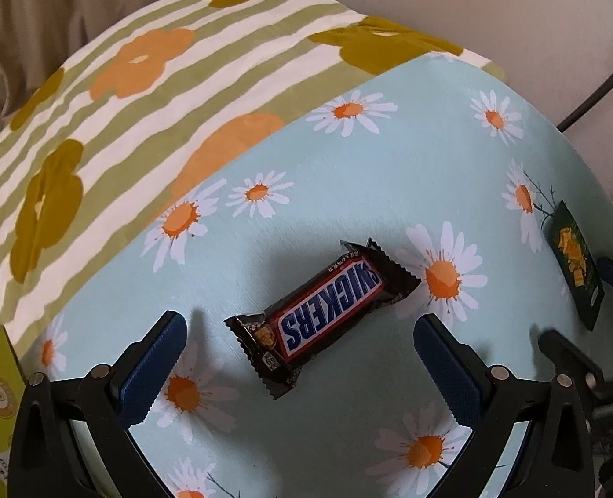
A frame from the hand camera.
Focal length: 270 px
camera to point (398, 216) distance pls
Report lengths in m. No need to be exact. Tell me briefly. Seen from the camera, point (398, 216) lies at a depth of 0.14 meters.
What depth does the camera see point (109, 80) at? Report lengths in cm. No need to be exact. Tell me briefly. In this image, the depth of point (109, 80) is roughly 42 centimeters.
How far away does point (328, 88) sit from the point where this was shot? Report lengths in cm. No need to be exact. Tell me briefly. Point (328, 88) has a depth from the camera of 33 centimeters.
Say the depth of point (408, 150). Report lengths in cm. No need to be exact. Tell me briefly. The camera is separated from point (408, 150) by 15 centimeters.
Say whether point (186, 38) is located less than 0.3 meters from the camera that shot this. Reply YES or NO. NO.
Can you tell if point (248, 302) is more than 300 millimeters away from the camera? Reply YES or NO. NO.
